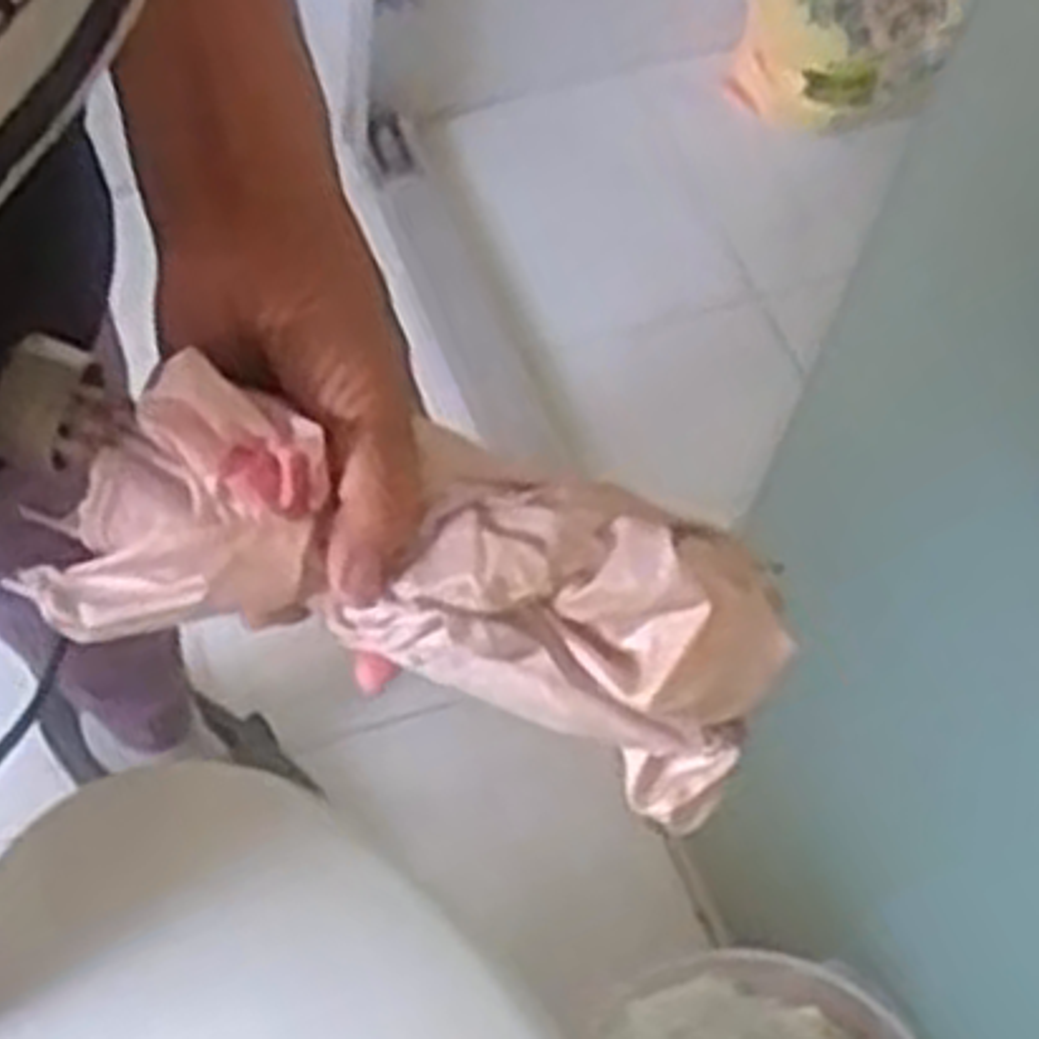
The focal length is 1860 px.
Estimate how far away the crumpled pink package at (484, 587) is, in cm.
54.7
